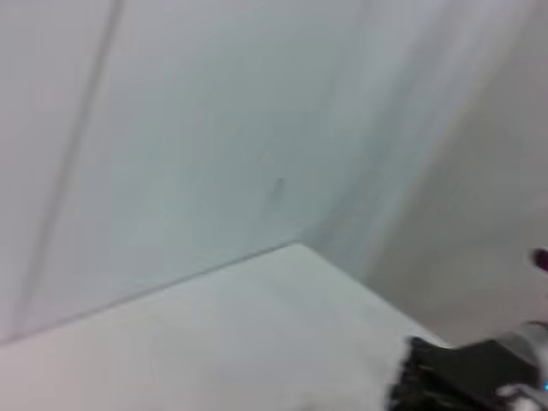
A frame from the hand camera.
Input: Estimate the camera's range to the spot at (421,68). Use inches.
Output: 39.4
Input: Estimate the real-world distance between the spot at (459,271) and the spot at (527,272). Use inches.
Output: 7.9
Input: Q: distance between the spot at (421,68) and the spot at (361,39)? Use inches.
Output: 13.2
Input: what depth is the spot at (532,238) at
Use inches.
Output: 64.5
